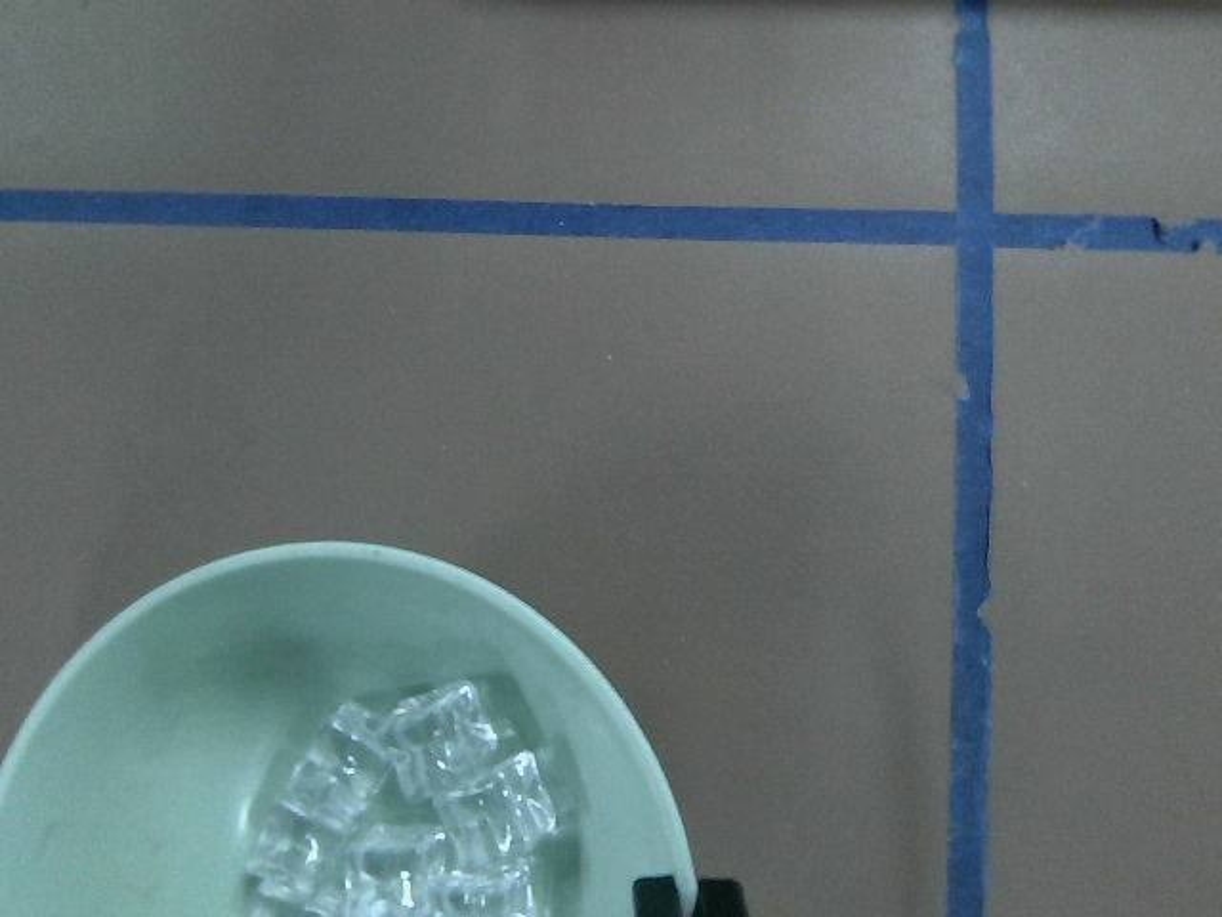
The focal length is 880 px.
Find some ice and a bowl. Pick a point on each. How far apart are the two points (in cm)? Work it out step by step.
Ice: at (493, 820), depth ≈ 21.6 cm
Bowl: at (142, 759), depth ≈ 20.0 cm
Gap in the image plane ≈ 8.0 cm
Depth gap = 21.6 - 20.0 = 1.6 cm
Straight-line distance = √(gap in the image plane² + depth gap²) = √(8.0² + 1.6²) = 8.2 cm
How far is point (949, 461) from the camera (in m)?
0.234
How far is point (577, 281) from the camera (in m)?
0.249
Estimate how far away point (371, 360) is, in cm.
25.0
